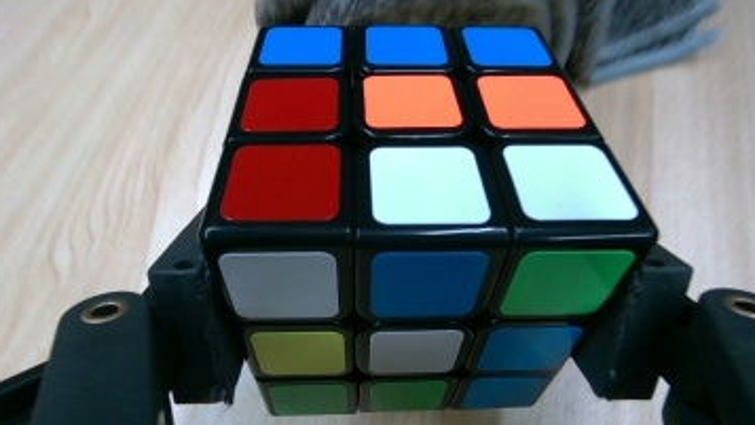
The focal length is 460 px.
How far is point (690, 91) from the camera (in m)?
0.169
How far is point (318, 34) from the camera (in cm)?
9.8
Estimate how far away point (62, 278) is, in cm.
16.4
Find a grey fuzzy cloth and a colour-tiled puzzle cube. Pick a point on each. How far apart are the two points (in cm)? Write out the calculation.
Grey fuzzy cloth: pixel (618, 26), depth ≈ 18.3 cm
Colour-tiled puzzle cube: pixel (428, 231), depth ≈ 6.5 cm
Offset across the image ≈ 12.4 cm
Depth offset = 18.3 - 6.5 = 11.8 cm
Straight-line distance = √(offset across the image² + depth offset²) = √(12.4² + 11.8²) = 17.1 cm
